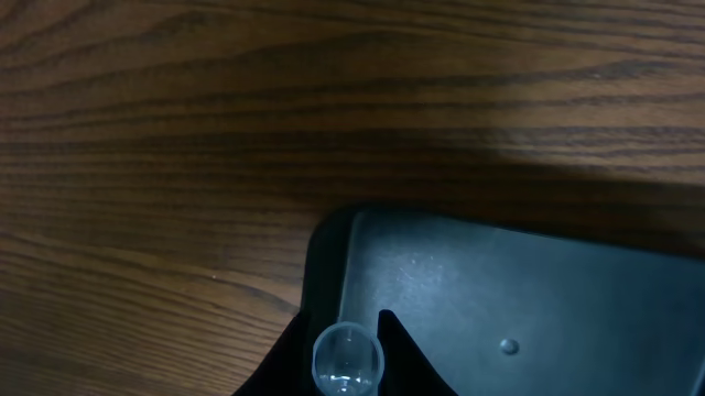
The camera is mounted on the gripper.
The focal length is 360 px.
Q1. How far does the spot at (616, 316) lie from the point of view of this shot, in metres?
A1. 0.153

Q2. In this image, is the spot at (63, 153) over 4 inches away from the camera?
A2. Yes.

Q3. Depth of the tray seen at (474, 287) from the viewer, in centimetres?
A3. 15.8

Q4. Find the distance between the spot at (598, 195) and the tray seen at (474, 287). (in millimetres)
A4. 66

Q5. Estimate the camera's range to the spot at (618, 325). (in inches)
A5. 6.0

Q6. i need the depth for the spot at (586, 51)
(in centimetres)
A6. 14.3

